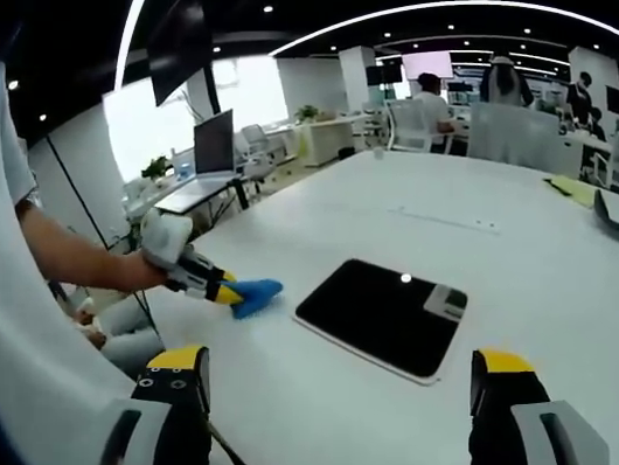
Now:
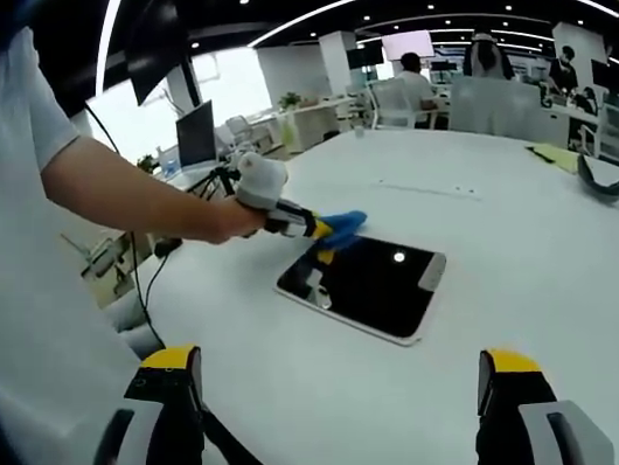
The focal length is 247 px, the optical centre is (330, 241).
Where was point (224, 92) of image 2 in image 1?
[242, 100]
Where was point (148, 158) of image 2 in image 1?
[162, 159]
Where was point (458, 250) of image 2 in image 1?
[478, 287]
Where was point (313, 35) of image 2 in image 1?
[333, 49]
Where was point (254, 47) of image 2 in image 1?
[274, 56]
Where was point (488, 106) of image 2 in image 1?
[507, 134]
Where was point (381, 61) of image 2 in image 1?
[399, 79]
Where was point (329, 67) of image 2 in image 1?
[348, 82]
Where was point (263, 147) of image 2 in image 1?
[276, 158]
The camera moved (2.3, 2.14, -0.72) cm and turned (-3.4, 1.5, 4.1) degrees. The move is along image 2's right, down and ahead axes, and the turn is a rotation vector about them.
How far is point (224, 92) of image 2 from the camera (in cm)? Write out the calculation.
Same point in image 1: (242, 100)
Lens distortion: too large to triangulate
Depth ≈ 397.5 cm
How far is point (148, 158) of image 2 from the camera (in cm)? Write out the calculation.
Same point in image 1: (162, 159)
Lens distortion: too large to triangulate
Depth ≈ 219.7 cm
